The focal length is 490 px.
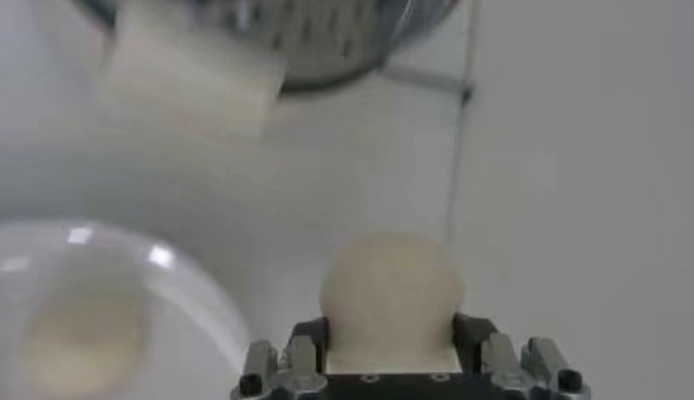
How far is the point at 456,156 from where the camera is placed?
581 millimetres

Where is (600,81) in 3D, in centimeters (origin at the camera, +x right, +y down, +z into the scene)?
(39.7, -18.5, 74.1)

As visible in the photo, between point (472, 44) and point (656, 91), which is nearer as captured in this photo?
point (472, 44)

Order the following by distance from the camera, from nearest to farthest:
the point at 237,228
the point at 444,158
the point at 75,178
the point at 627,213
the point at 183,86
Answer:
the point at 183,86
the point at 75,178
the point at 237,228
the point at 444,158
the point at 627,213

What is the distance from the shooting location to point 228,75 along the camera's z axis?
0.256m

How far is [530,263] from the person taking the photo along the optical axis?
2.041ft

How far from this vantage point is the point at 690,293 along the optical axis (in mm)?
795

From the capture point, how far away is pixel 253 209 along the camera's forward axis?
1.509ft

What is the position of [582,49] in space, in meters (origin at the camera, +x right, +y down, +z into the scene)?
(0.357, -0.227, 0.719)

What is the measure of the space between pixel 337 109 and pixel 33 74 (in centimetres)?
26.5

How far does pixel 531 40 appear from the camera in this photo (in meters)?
0.674

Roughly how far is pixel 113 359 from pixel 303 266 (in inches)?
7.05

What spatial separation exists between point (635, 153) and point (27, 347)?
0.829 meters

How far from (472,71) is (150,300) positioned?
1.491 ft

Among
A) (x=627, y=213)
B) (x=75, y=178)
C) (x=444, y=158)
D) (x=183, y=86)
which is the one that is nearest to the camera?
(x=183, y=86)

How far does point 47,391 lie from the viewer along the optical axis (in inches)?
14.32

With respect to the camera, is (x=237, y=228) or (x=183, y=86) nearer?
(x=183, y=86)

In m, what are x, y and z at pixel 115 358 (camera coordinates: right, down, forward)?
(-0.182, 0.125, 0.385)

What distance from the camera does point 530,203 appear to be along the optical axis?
2.081ft

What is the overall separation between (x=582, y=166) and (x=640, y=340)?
0.287 m

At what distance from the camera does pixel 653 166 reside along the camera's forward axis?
0.783 meters

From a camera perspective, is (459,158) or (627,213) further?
(627,213)

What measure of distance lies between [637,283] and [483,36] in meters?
0.451
